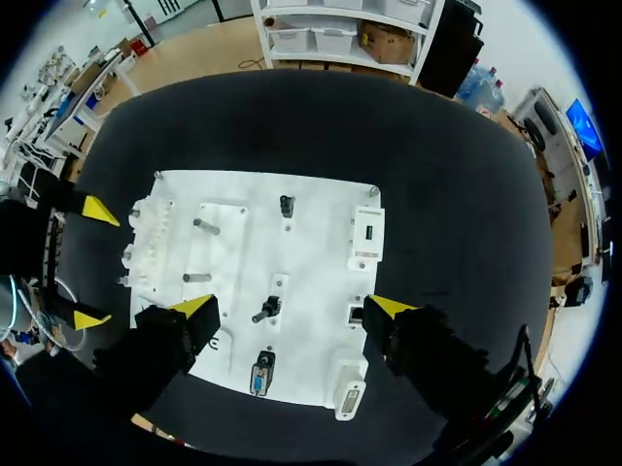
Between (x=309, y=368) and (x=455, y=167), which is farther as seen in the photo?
(x=455, y=167)

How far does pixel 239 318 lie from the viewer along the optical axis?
189 millimetres

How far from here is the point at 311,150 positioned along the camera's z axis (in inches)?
9.21

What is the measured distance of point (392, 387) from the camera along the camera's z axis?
16.4 cm

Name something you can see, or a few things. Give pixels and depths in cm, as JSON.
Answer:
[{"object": "board", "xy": [311, 244], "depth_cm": 20.2}, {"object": "connector", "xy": [261, 374], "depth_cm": 13.5}, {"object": "small upright fitting", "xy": [267, 311], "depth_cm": 15.3}, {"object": "socket block", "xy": [367, 232], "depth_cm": 18.0}]

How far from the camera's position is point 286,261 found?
20.0cm

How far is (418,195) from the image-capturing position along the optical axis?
212 mm

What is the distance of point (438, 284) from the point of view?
0.189 metres

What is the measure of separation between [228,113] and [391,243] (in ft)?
0.930

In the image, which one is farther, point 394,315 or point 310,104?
point 310,104

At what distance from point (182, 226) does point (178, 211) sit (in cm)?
2.2

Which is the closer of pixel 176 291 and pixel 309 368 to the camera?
pixel 309 368

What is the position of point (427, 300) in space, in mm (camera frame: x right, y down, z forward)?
(141, 81, 186)

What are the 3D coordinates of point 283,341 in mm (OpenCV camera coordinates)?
(-17, 113, 181)

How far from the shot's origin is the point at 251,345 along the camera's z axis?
0.597ft

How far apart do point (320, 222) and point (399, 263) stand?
96mm

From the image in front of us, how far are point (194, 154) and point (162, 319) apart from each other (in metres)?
0.249

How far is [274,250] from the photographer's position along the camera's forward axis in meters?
0.203
